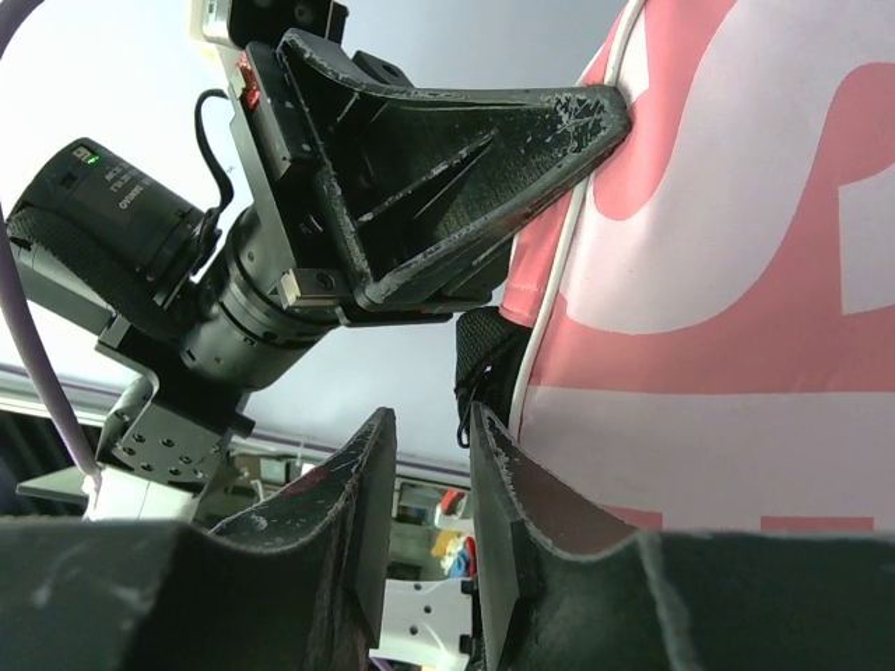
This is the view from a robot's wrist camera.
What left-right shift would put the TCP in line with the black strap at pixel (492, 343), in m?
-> 0.016 m to the right
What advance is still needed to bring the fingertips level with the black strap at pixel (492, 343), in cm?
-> 1.3 cm
